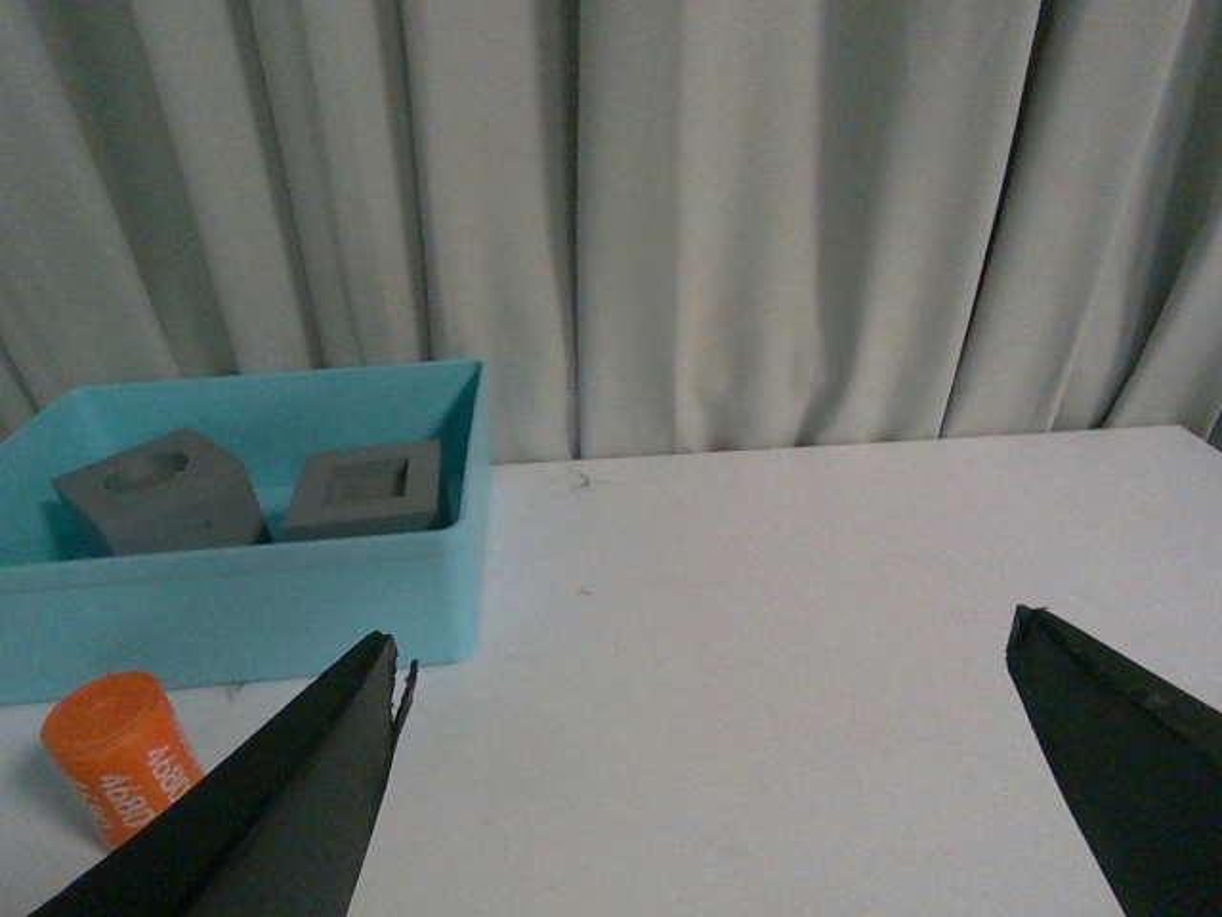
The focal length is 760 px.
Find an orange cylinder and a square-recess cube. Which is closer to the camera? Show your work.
Orange cylinder: pixel (111, 734), depth ~ 31.7 cm
Square-recess cube: pixel (375, 488), depth ~ 48.1 cm
Comparison: 31.7 < 48.1
Answer: orange cylinder
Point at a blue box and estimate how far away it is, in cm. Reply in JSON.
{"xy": [409, 587], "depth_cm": 41.7}
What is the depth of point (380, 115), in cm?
50.2
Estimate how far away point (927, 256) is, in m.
0.57
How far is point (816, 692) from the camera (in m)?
0.43
